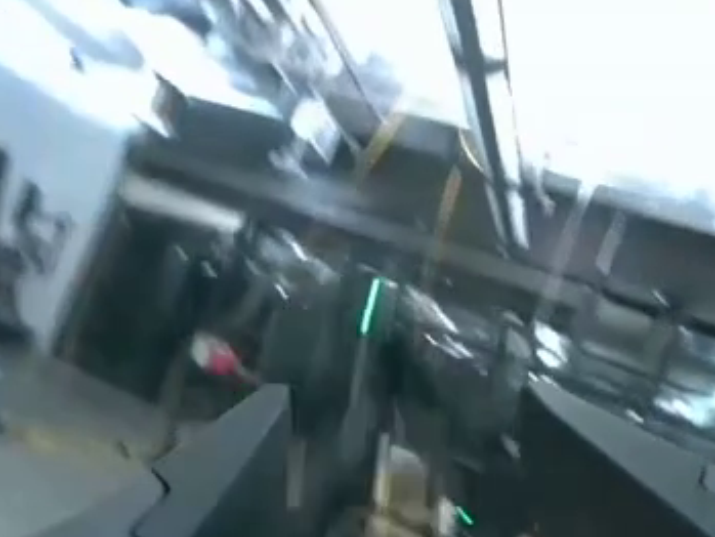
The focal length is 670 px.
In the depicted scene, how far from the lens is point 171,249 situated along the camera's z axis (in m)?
5.298

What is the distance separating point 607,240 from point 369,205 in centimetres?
176.2

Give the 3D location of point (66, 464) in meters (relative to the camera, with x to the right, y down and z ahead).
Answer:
(-1.780, 1.196, 3.985)

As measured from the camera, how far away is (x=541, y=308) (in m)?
4.794

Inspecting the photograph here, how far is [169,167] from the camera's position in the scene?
5366mm

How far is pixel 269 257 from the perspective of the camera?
17.069 feet

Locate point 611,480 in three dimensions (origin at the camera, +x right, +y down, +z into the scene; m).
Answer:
(0.029, 0.024, 0.075)

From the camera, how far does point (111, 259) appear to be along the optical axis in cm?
532.8

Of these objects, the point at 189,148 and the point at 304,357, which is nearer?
the point at 304,357

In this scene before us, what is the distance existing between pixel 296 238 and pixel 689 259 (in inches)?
112.56

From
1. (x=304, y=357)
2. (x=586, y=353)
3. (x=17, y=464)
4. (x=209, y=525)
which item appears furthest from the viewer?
(x=586, y=353)

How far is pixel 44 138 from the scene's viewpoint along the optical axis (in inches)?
184.99

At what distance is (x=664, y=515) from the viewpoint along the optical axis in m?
0.066

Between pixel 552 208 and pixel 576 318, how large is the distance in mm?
825

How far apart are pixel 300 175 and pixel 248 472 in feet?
17.219

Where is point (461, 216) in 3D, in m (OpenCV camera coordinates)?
(0.774, -0.386, 4.972)

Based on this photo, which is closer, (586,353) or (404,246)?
(586,353)

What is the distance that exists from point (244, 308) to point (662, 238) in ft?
10.235

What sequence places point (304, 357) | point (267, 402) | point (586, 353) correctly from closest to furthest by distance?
point (267, 402) < point (304, 357) < point (586, 353)

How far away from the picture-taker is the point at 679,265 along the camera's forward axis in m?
4.644

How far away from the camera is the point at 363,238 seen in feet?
16.817

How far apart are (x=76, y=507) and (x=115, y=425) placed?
1.710m
